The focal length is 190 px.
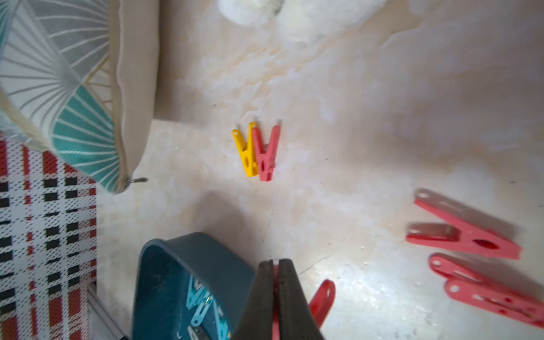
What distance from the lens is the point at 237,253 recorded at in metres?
0.239

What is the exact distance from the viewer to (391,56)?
0.491 ft

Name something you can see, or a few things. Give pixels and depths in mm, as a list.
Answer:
- table (353, 148): 167 mm
- red clothespin (323, 295): 84 mm

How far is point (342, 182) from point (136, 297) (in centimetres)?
28.4

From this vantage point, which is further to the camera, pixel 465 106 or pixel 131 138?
pixel 131 138

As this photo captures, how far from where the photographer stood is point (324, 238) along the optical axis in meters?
0.183

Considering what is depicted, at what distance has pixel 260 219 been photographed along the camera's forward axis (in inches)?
8.63

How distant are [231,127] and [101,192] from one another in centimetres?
42.3

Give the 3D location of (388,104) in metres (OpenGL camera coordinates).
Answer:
(0.092, 0.047, -0.152)

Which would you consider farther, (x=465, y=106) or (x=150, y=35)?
(x=150, y=35)

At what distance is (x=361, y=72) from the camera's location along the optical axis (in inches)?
6.34

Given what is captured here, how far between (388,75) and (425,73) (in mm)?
23

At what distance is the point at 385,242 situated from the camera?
0.516 ft

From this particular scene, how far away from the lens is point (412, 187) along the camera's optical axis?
0.147 meters

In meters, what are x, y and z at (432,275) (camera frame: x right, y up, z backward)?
(0.120, -0.075, -0.143)

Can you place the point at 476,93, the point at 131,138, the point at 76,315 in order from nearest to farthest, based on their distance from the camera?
1. the point at 476,93
2. the point at 131,138
3. the point at 76,315

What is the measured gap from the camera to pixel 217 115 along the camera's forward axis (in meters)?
0.246

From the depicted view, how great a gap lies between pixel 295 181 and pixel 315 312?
122 millimetres
